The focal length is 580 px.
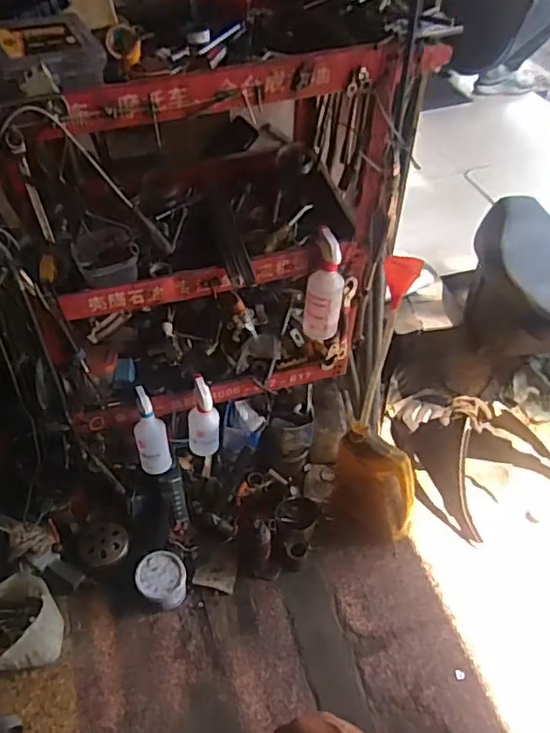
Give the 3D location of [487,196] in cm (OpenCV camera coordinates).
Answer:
(78.0, -61.8, 232.7)

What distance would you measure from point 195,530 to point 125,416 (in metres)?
0.382

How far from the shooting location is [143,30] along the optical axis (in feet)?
3.283

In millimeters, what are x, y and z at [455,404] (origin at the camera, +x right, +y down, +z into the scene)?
(468, 107, 1565)

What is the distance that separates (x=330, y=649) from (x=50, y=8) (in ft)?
4.343

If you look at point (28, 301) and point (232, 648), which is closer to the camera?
point (28, 301)

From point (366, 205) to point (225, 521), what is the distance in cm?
82.6

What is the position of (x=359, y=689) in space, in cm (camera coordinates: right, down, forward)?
(18.8, 72.0, 123.7)

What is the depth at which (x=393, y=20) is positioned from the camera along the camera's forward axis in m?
0.936

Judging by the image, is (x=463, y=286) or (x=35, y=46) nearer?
(x=35, y=46)

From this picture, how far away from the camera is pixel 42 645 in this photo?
117.4 centimetres

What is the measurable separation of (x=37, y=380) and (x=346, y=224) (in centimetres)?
68.5

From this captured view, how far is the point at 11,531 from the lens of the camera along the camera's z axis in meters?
1.343

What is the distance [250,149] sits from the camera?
1.317 meters

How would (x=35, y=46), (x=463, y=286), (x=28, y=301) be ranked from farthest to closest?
(x=463, y=286)
(x=28, y=301)
(x=35, y=46)

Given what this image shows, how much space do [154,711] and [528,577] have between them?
94.8 centimetres

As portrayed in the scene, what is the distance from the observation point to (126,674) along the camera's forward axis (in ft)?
4.098

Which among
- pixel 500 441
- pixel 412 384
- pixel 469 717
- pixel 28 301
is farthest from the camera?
pixel 412 384

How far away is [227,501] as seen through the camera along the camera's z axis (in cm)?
149.4

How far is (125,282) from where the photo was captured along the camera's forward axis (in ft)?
3.728

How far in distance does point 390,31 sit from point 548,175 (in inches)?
59.93

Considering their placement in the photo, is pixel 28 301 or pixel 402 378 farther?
pixel 402 378

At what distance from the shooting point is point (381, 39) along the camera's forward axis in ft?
3.051
